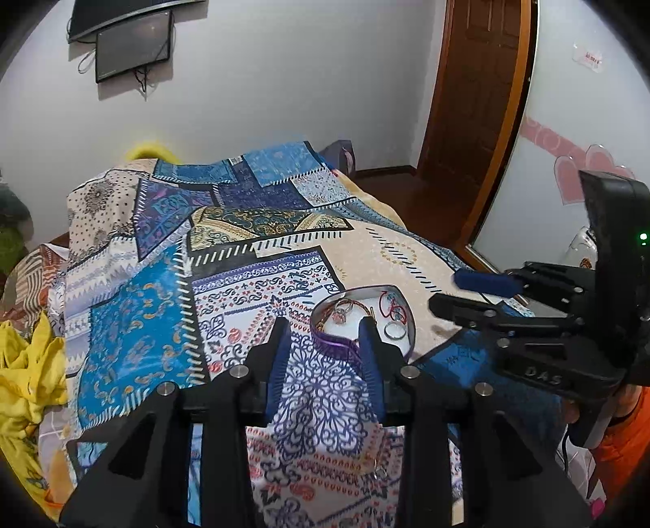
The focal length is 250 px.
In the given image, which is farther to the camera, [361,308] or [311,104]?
[311,104]

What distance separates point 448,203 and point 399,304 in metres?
1.902

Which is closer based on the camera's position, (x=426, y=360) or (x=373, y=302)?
(x=426, y=360)

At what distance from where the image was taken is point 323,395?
19.3 cm

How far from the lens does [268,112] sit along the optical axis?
1.204 m

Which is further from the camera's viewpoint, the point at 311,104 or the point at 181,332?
the point at 311,104

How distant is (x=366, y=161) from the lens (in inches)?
71.88

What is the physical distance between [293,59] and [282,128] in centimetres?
44.1

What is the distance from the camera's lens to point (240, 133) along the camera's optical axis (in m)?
1.204

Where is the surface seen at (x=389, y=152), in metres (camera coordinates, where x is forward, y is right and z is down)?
(1.892, 0.534, -0.906)

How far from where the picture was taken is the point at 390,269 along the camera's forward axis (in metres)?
0.319

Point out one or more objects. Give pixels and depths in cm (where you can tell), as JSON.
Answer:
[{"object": "purple heart-shaped box", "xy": [325, 335], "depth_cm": 21.1}, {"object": "bedspread", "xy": [171, 260], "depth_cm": 26.4}, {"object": "wall screen", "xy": [131, 46]}]

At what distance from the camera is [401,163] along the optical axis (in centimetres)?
205.4

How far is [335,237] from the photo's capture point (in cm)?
35.6

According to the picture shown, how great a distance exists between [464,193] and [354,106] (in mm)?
1044

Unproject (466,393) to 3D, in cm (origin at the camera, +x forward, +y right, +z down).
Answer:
(6.4, 4.6, 4.3)

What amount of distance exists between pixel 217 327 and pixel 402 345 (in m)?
0.181

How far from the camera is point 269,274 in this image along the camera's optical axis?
0.946 ft
